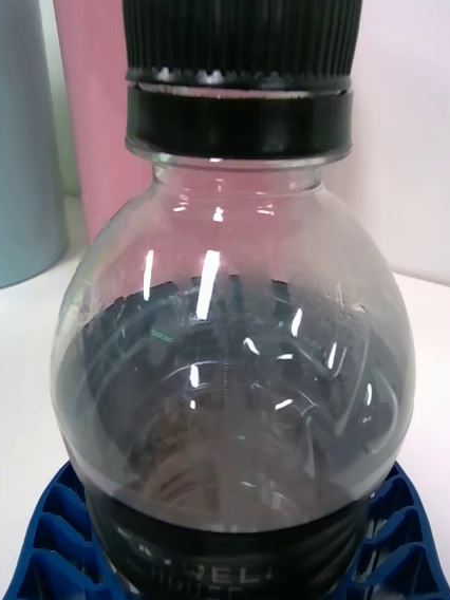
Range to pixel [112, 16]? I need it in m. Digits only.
0.178

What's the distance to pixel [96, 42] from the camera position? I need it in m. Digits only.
0.188

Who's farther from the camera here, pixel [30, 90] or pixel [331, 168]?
pixel [331, 168]

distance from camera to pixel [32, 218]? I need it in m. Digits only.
0.317

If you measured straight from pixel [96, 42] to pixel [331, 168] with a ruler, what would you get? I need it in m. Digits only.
0.224

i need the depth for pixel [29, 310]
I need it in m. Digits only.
0.304

